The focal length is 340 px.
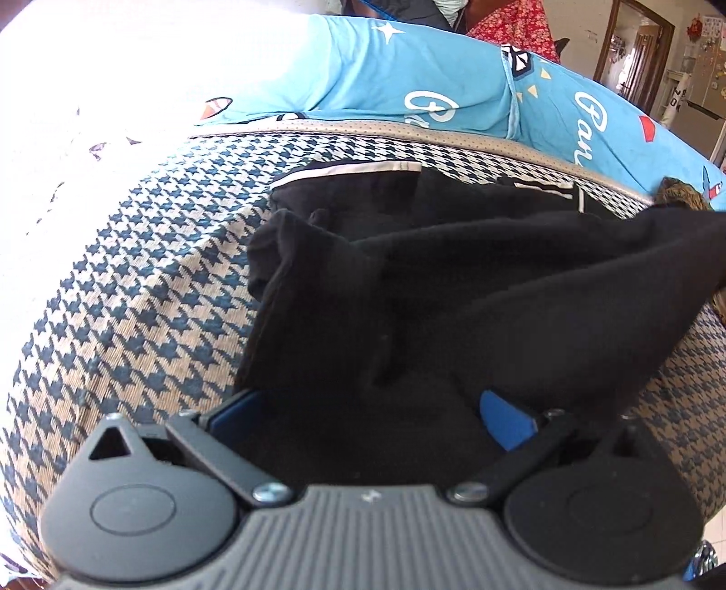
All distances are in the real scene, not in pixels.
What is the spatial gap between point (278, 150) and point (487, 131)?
0.311 m

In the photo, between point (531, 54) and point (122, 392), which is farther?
point (531, 54)

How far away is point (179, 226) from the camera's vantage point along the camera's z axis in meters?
0.249

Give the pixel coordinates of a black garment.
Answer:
(453, 290)

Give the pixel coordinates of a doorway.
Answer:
(635, 51)

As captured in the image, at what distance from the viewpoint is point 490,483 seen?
0.062 meters

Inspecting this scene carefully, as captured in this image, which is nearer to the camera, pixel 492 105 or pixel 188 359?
pixel 188 359

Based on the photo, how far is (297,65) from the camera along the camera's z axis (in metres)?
0.370

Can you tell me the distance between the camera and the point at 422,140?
0.414 meters

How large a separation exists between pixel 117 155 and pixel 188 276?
29.7 centimetres

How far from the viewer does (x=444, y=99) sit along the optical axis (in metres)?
0.410

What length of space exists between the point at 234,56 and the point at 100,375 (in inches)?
17.82

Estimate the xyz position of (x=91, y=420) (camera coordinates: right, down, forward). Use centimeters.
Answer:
(-15.2, 5.8, 13.1)

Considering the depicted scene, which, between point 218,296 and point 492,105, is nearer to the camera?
point 218,296

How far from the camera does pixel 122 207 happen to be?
0.251 metres

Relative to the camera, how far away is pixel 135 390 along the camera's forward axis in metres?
0.151

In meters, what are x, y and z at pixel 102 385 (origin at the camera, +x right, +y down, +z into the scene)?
(-0.154, 0.041, 0.145)

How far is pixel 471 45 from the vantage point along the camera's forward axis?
370mm

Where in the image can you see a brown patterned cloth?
[681,194]

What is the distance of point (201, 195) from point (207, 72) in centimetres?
26.3
